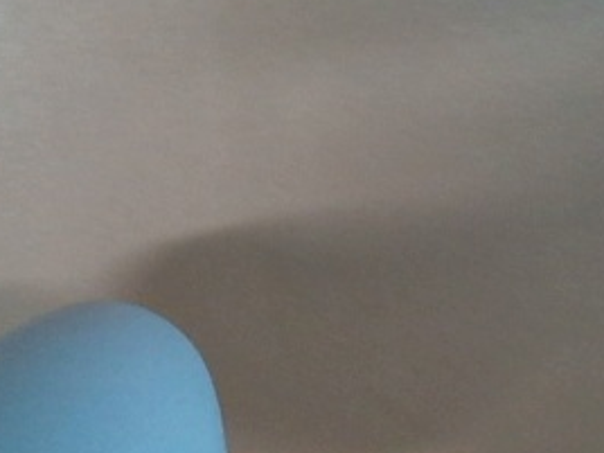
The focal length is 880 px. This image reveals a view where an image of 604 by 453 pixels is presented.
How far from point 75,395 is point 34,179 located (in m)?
0.120

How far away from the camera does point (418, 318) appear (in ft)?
0.891

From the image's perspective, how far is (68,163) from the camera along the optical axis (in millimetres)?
249

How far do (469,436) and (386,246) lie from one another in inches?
2.79

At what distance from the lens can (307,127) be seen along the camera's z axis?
0.835ft

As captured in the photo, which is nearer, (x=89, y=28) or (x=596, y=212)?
(x=89, y=28)

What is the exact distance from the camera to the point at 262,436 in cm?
27.5

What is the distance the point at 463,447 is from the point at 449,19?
13.4 cm

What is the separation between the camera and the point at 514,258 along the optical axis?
0.889 ft

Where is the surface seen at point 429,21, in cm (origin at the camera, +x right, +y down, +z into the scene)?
(3.5, -5.7, 25.2)

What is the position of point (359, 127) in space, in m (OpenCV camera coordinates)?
(0.016, -0.028, 0.256)

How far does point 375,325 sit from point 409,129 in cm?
6.1

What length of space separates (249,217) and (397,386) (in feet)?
0.238

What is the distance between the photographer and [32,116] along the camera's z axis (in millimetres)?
245

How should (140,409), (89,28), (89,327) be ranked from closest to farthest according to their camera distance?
(140,409)
(89,327)
(89,28)

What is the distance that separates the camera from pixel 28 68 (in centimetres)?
24.2

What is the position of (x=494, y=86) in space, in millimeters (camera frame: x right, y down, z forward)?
(55, -40, 259)

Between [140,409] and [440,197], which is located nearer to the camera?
[140,409]

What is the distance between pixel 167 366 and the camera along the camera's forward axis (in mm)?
185

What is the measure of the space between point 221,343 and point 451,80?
0.339 ft

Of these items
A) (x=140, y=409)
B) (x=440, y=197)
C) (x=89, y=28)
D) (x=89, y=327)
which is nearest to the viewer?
(x=140, y=409)

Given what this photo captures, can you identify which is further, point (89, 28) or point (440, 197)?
point (440, 197)

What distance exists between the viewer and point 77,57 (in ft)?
0.797
